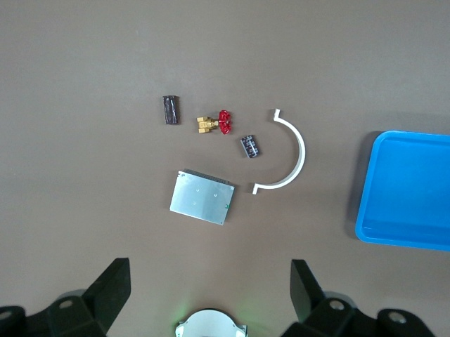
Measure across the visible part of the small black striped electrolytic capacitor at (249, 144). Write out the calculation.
Physical size: about 5.2 cm
Opposite edges: (246, 135), (254, 157)
Size in the image = sqrt((254 - 246)^2 + (157 - 135)^2) = 23 px
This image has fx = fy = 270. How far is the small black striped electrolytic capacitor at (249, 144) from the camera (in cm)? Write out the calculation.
Depth = focal length * physical size / size in the image = 270 * 5.2 / 23 = 61.0 cm
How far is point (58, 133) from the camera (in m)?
0.64
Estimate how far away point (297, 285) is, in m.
0.14
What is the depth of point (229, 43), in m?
0.58
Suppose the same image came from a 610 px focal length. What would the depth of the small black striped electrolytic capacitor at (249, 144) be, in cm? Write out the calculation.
Depth = focal length * physical size / size in the image = 610 * 5.2 / 23 = 137.9 cm
